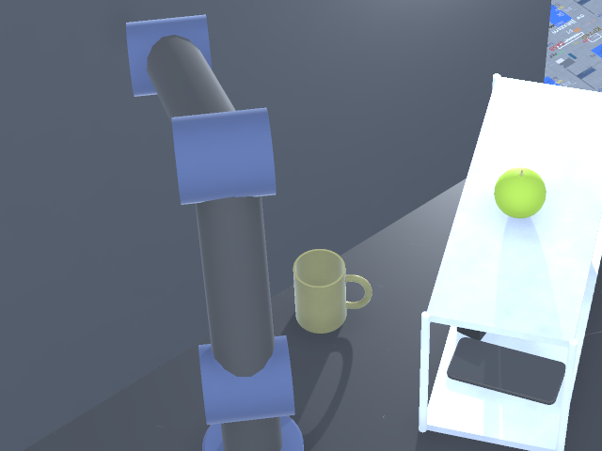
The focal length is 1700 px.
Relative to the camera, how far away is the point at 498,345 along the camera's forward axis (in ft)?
7.723

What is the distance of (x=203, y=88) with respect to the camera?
6.805ft

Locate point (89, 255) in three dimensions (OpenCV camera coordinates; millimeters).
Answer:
(-327, 46, 2633)

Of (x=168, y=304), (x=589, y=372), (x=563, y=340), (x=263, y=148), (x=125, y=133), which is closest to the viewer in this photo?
(x=263, y=148)

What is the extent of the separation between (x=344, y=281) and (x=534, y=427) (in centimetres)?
32.9

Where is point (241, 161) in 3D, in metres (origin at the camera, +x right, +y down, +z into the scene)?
(-0.067, -0.073, 1.917)

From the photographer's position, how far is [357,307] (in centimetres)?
239.3

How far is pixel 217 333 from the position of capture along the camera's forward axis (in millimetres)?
2057

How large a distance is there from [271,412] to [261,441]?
2.97 inches

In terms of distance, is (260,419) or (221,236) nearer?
(221,236)

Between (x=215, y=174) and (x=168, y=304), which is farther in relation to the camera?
(x=168, y=304)

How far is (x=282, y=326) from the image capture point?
7.897 ft

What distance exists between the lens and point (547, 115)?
7.683 feet

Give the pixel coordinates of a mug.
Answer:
(324, 290)

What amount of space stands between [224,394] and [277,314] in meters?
0.360

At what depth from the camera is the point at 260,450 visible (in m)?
2.175

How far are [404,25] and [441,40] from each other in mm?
115

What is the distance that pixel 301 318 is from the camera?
7.843ft
